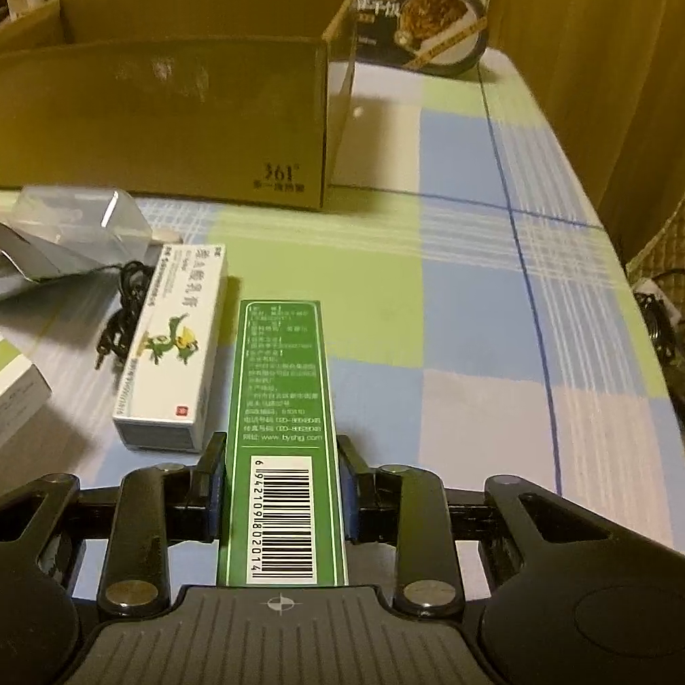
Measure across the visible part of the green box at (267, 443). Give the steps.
Real span ≈ 2.7 cm
Edge pixels: (226, 443), (336, 443)
Span in the image = 336 − 226 = 110 px
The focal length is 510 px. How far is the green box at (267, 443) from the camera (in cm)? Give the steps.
Distance = focal length × real span / span in the image = 510 × 2.7 / 110 = 12.5 cm
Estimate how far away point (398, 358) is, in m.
0.271
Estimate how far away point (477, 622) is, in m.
0.052
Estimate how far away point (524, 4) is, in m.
0.585
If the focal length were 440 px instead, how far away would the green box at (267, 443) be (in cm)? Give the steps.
Distance = focal length × real span / span in the image = 440 × 2.7 / 110 = 10.8 cm
